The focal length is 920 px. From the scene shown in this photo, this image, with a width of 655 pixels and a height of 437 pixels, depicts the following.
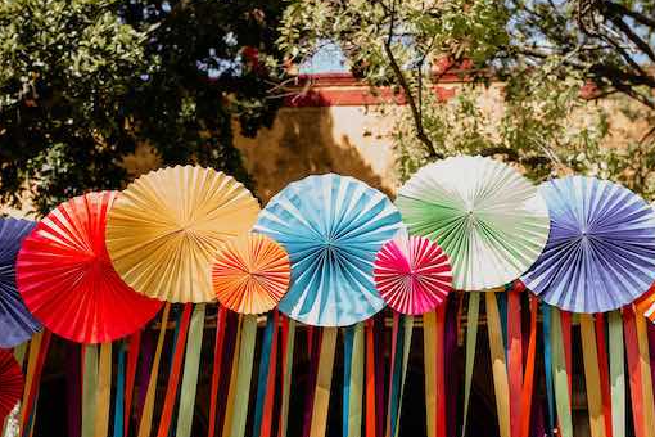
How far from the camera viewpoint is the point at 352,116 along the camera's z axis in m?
9.26

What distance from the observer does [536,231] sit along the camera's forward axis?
10.6ft

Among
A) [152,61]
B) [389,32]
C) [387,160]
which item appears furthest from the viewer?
[387,160]

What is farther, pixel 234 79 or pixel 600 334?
pixel 234 79

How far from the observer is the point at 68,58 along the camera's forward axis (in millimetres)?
6159

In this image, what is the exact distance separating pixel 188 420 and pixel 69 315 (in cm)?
57

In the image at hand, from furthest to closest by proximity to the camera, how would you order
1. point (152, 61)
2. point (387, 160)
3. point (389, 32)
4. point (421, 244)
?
point (387, 160) → point (152, 61) → point (389, 32) → point (421, 244)

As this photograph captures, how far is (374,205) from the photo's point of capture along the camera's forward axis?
11.0 ft

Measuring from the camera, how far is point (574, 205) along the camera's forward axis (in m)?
3.31

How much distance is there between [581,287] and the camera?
10.6ft

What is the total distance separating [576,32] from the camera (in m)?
7.04

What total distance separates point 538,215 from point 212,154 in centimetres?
421

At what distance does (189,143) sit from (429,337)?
3.82m

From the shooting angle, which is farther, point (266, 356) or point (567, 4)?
point (567, 4)

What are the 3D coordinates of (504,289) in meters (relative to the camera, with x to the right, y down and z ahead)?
(0.64, 0.26, 3.35)

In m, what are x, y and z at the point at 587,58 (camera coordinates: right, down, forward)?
(1.96, -1.20, 6.90)

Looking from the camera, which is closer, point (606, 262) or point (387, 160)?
point (606, 262)

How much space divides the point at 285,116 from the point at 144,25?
248 cm

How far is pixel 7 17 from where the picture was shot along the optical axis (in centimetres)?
632

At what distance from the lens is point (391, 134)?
7520 mm

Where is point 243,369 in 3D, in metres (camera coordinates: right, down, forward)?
(-0.31, 0.55, 3.37)

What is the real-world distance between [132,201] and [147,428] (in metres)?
0.83

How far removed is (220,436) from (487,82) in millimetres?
4114
